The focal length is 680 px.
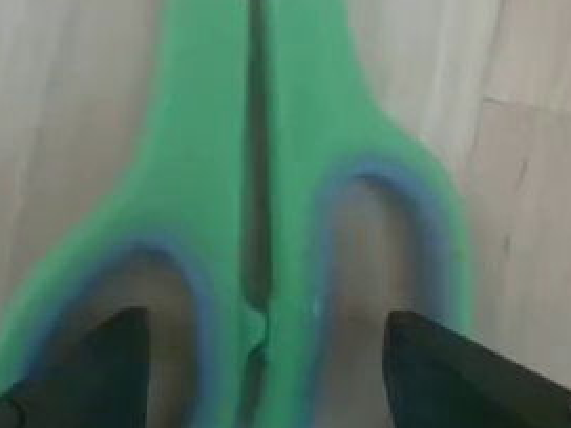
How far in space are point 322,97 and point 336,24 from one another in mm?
11

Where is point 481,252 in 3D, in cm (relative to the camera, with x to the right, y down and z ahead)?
(3.1, 0.6, 11.4)

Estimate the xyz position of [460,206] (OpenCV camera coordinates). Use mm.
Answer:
(28, -1, 113)

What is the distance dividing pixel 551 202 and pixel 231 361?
0.190ft

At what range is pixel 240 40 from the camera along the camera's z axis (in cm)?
9.6

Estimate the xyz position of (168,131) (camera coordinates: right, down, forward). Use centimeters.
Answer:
(-1.7, -1.2, 9.6)

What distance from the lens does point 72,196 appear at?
101 mm

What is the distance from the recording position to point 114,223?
96 mm

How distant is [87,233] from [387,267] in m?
0.04

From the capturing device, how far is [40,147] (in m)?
0.10

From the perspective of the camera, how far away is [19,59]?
0.10m

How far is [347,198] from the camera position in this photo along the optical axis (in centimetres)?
10.4

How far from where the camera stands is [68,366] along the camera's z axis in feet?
0.26

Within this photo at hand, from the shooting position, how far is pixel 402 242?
0.350 feet

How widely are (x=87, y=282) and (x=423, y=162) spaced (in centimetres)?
5.4

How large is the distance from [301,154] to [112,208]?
0.092 feet

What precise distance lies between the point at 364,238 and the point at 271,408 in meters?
0.03

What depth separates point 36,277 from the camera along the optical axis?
10.0 cm
